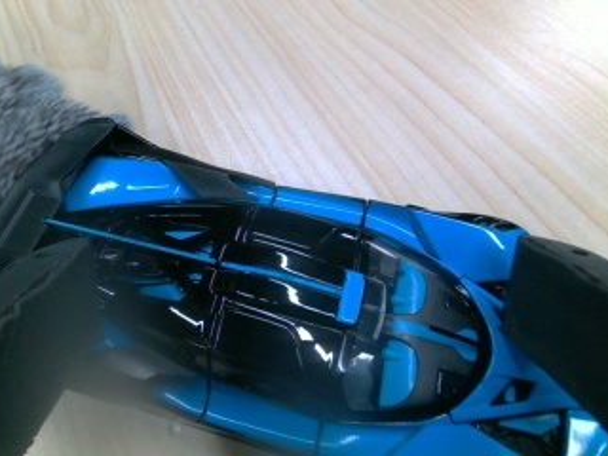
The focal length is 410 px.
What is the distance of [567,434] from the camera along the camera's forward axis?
3.19 inches

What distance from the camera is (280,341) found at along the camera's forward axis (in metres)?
0.09

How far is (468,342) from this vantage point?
0.304ft

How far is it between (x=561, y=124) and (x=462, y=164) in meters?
0.04

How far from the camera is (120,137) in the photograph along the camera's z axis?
0.11 meters

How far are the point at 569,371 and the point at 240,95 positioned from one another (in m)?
0.14

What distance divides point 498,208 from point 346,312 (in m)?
0.08

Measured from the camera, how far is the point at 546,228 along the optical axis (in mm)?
134

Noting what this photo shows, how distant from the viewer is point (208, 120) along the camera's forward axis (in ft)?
0.51

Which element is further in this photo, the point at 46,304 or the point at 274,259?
the point at 274,259

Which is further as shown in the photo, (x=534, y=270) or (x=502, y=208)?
(x=502, y=208)

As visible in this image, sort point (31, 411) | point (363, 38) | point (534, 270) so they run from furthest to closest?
point (363, 38), point (534, 270), point (31, 411)

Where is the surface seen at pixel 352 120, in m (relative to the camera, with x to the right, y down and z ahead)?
(0.018, -0.040, 0.156)

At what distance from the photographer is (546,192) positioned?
0.14m

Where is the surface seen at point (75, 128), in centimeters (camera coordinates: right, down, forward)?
(-6.3, -2.8, 10.8)

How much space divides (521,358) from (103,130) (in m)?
0.11

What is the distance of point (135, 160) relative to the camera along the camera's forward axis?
0.11 m

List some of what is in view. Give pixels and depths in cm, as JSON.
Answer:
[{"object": "glossy blue-and-black toy car", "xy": [289, 333], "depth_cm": 8.5}]
